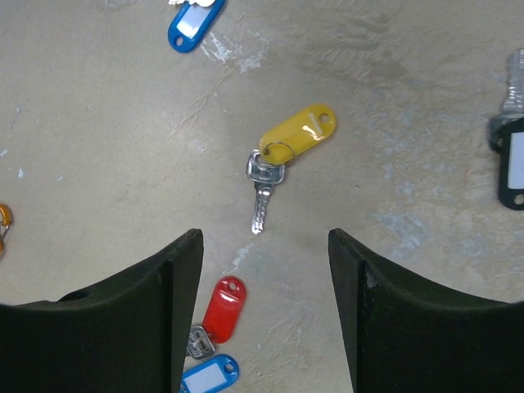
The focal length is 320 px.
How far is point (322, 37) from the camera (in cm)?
18.7
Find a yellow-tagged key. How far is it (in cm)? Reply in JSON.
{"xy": [312, 126], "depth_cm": 19.0}
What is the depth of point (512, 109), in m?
0.17
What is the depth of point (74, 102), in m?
0.23
